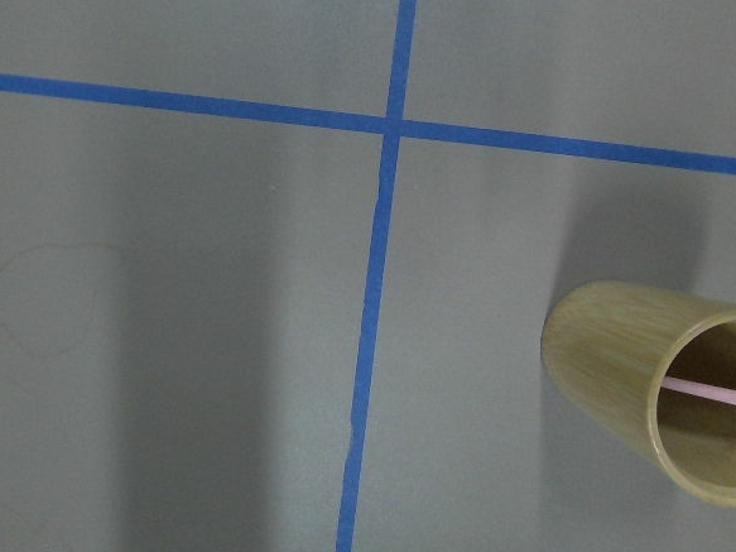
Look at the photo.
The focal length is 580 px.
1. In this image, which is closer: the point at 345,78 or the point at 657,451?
the point at 657,451
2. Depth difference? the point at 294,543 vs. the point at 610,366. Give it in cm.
9.6 cm
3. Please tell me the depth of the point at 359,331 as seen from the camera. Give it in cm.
35.5 cm
